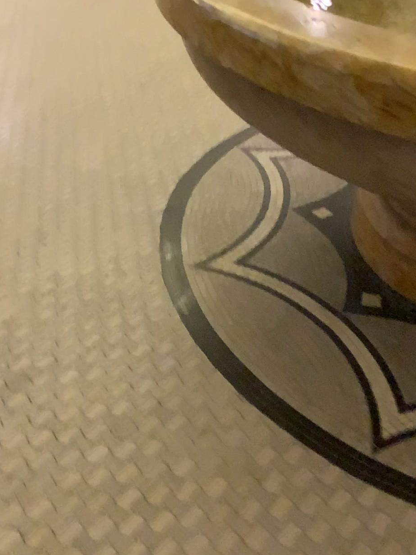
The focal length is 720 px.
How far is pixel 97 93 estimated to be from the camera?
2.86 meters

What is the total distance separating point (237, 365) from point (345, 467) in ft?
1.13

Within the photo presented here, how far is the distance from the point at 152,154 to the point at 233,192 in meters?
0.37

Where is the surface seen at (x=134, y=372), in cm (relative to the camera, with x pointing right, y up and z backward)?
(-17, -21, -163)

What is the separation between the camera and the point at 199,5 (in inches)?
48.4

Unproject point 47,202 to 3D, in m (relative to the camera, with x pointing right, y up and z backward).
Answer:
(-0.50, 0.23, -2.19)

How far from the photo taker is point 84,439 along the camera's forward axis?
147 centimetres

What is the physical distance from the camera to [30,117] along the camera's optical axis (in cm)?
269

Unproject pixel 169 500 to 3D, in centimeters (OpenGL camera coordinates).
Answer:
(-7, -42, -136)

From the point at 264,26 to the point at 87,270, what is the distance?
0.99 metres

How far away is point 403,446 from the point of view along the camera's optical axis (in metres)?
1.47

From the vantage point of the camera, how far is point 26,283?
1.87 metres

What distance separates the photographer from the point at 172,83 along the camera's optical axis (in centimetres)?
294

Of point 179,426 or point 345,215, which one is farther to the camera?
point 345,215

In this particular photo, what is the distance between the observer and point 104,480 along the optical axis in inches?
54.9

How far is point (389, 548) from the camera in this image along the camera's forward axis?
4.23ft

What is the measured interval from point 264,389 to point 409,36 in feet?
2.61

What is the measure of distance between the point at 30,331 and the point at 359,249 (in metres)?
0.90

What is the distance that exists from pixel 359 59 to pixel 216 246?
106 centimetres
